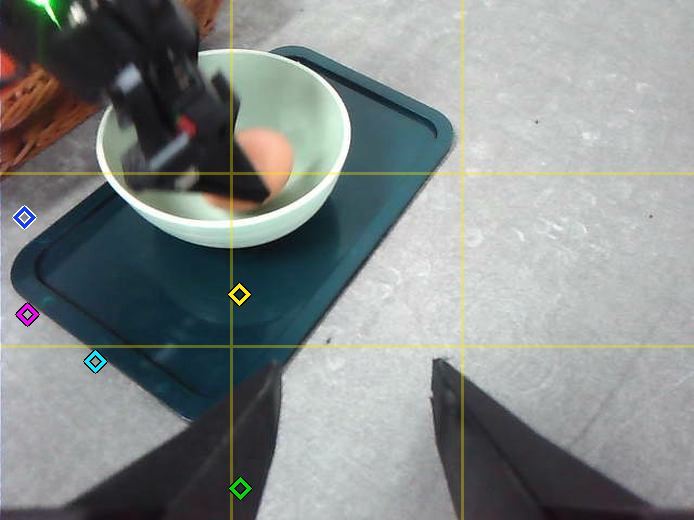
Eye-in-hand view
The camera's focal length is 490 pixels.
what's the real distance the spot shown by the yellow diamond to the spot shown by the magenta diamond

113 mm

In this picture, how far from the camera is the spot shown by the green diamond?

89 mm

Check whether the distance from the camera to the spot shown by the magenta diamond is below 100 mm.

nope

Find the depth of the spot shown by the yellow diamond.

280 mm

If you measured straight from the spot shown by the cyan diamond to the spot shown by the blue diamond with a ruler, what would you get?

111 mm

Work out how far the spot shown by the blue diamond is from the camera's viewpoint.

299 mm

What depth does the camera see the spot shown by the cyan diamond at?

257 mm

